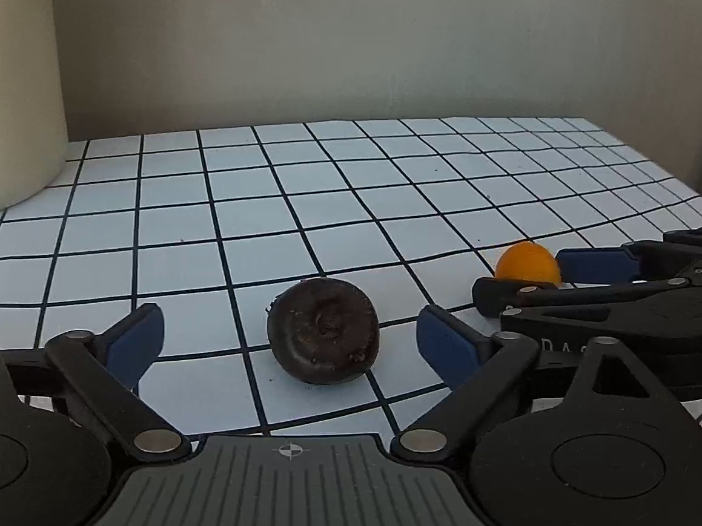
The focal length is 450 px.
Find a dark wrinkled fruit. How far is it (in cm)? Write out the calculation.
Pixel: (321, 328)
Edges: (266, 331), (379, 331)
Span in pixels = 379 - 266 = 113 px
Actual span: about 4.3 cm
Depth = focal length * actual span / span in pixels = 450 * 4.3 / 113 = 17.1 cm
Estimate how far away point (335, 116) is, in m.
0.441
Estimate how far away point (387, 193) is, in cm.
30.3
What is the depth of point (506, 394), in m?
0.072
